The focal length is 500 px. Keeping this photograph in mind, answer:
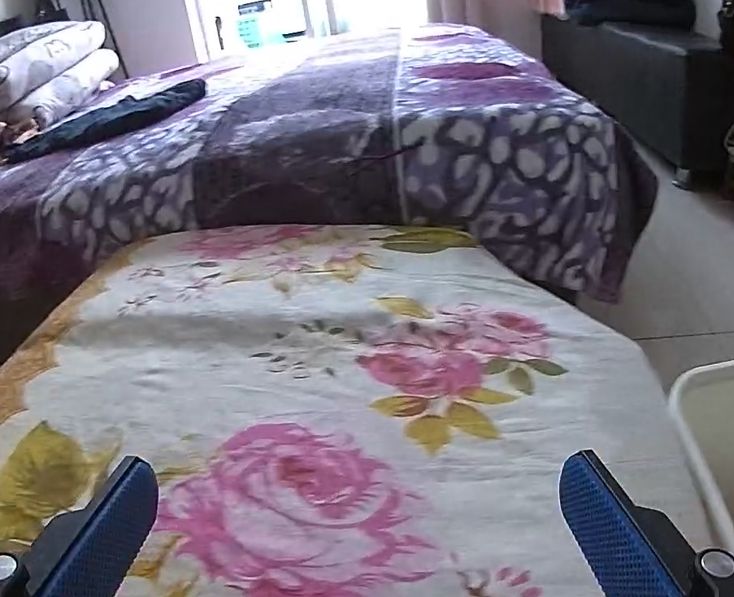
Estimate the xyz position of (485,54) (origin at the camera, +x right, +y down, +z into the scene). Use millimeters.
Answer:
(252, -520, 955)

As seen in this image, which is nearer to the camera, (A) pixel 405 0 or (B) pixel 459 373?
(B) pixel 459 373

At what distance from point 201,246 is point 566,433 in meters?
0.458

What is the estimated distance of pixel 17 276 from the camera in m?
0.699

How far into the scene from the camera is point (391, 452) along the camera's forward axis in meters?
0.308

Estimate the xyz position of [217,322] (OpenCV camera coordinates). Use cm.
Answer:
(-13.4, 2.1, 43.5)

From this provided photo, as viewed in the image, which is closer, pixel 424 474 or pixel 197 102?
pixel 424 474

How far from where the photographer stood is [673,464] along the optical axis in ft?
0.855

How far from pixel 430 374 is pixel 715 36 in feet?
5.778

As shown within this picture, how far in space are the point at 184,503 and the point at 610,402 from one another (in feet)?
0.964

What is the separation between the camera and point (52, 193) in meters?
0.662

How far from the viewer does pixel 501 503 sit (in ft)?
0.872

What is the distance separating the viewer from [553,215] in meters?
0.551

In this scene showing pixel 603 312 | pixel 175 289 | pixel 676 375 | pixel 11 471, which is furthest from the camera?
pixel 603 312

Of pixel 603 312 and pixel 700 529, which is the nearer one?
pixel 700 529

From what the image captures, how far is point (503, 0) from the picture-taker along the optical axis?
2126mm

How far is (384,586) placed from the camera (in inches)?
9.21

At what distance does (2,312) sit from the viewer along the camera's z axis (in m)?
0.762

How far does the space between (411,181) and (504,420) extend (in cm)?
34.6

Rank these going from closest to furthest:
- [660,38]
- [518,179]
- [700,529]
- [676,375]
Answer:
[700,529], [518,179], [676,375], [660,38]

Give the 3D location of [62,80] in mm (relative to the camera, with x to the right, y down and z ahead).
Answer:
(-1120, -822, 1480)

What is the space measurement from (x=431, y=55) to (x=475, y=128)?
53.4cm

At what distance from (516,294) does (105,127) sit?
0.817 meters
